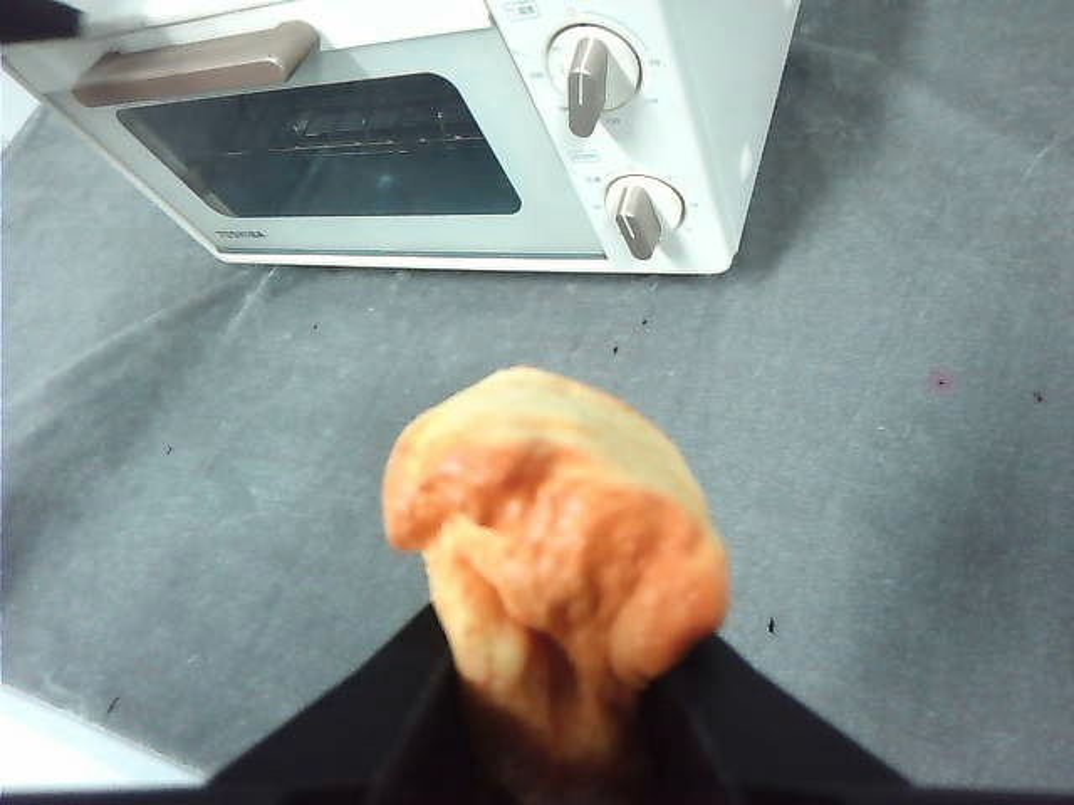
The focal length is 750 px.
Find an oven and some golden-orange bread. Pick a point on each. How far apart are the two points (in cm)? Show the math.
Oven: pixel (672, 151), depth ~ 31.1 cm
Golden-orange bread: pixel (554, 529), depth ~ 8.0 cm
Offset across the image ~ 12.6 cm
Depth offset = 31.1 - 8.0 = 23.1 cm
Straight-line distance = sqrt(offset across the image**2 + depth offset**2) = sqrt(12.6**2 + 23.1**2) = 26.3 cm
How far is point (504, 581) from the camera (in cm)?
8.1
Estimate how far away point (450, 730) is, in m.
0.091
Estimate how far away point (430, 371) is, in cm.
44.6
